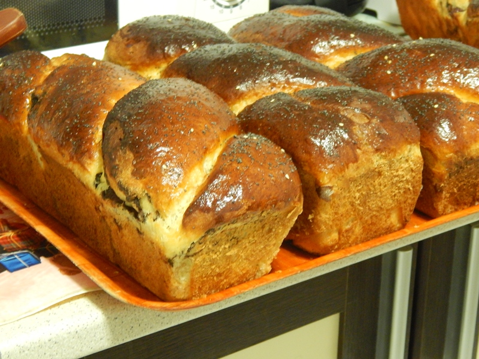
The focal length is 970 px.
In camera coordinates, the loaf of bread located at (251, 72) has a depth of 73.5 centimeters.
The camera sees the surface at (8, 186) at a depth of 76.1 centimeters.
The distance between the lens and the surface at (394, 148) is 68.0 centimeters.
